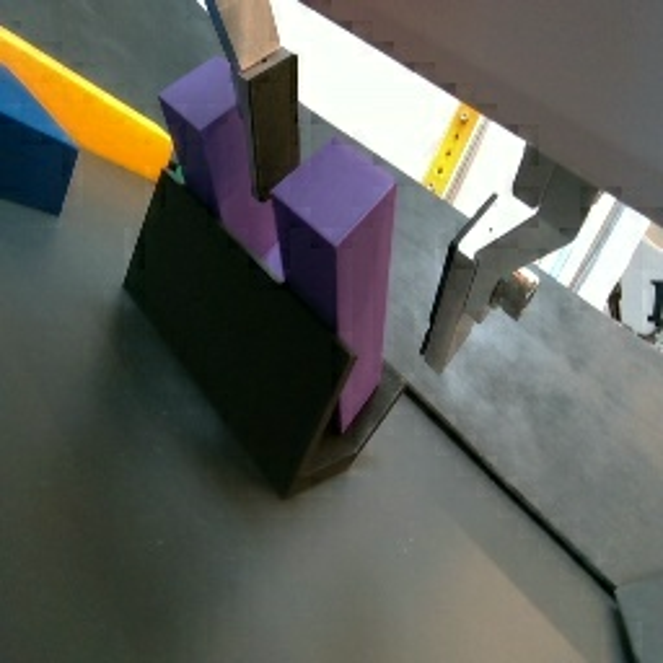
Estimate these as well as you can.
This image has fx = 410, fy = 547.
**Question:** Estimate depth: the spot at pixel <268, 97>.
[a] 45.5 centimetres [b] 82.1 centimetres [c] 25.2 centimetres [d] 14.0 centimetres
**Answer:** d

**Question:** Estimate depth: the spot at pixel <413, 451>.
[a] 55.4 centimetres [b] 26.9 centimetres
**Answer:** b

**Question:** Estimate depth: the spot at pixel <363, 283>.
[a] 3.1 centimetres [b] 14.4 centimetres [c] 6.6 centimetres [d] 31.3 centimetres
**Answer:** b

**Question:** Estimate depth: the spot at pixel <268, 104>.
[a] 7.3 centimetres [b] 14.0 centimetres [c] 27.0 centimetres
**Answer:** b

**Question:** Estimate depth: the spot at pixel <192, 547>.
[a] 19.2 centimetres [b] 11.0 centimetres [c] 3.6 centimetres [d] 6.3 centimetres
**Answer:** b

**Question:** Estimate depth: the spot at pixel <325, 304>.
[a] 26.3 centimetres [b] 7.8 centimetres [c] 14.3 centimetres
**Answer:** c

